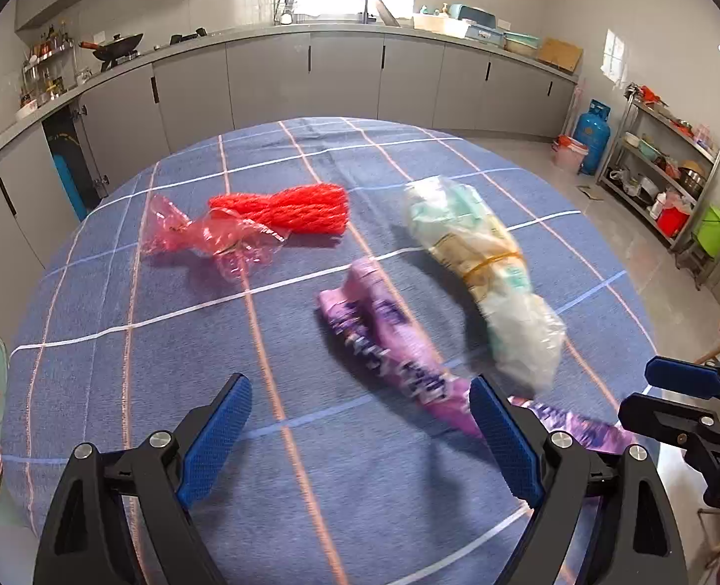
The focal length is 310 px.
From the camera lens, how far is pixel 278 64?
3.950 ft

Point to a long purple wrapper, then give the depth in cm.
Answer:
[384,346], 14.9 cm

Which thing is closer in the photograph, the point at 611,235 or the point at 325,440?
the point at 325,440

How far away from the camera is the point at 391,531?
0.102 m

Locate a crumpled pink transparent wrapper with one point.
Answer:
(206, 238)

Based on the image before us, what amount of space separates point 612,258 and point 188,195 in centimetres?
43.8

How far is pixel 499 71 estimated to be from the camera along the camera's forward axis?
5.318ft

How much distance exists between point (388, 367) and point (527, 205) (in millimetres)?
248

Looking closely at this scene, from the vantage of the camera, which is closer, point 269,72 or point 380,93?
point 269,72

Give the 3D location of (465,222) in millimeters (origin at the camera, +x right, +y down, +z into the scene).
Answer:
(66, -44, 183)

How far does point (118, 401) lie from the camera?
0.129 m

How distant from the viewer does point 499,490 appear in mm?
113

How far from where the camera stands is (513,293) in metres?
0.153

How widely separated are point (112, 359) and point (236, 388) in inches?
4.79

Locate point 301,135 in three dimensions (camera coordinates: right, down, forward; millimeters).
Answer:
(-77, -206, 360)

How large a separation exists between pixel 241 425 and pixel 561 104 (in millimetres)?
3246

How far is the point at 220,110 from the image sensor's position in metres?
1.272

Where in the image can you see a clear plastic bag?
(480, 262)

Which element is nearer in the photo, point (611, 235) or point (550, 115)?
point (611, 235)

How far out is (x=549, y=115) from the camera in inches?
81.29
